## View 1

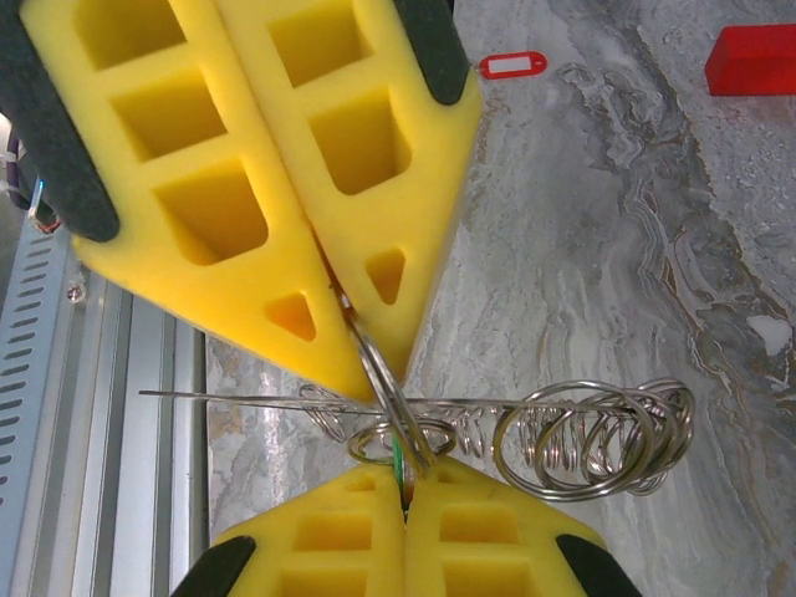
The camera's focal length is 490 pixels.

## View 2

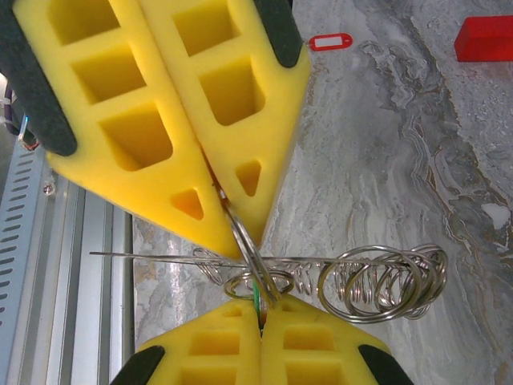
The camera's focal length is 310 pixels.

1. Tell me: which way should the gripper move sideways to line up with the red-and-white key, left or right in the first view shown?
Right.
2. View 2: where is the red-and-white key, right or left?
Right.
